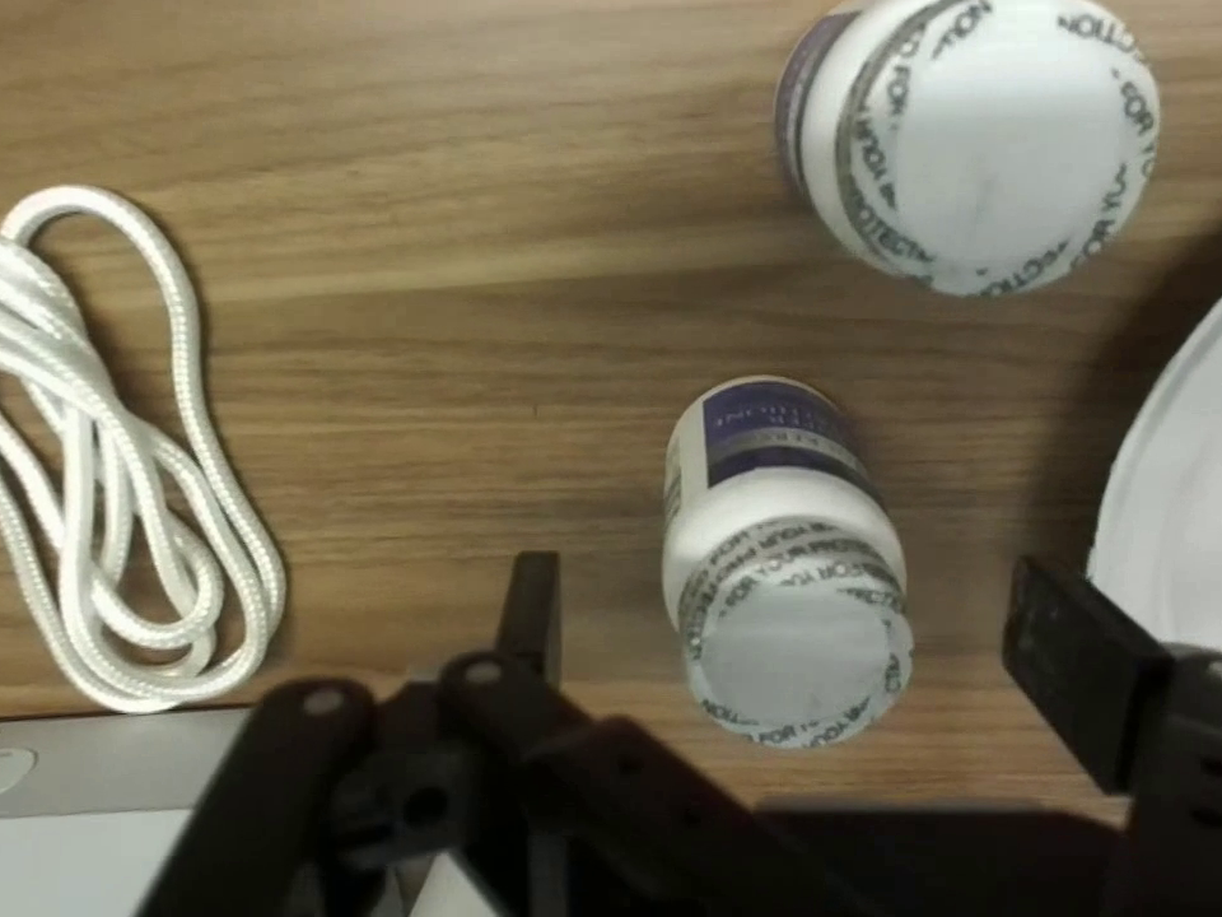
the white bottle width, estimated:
4 cm
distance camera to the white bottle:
15 cm
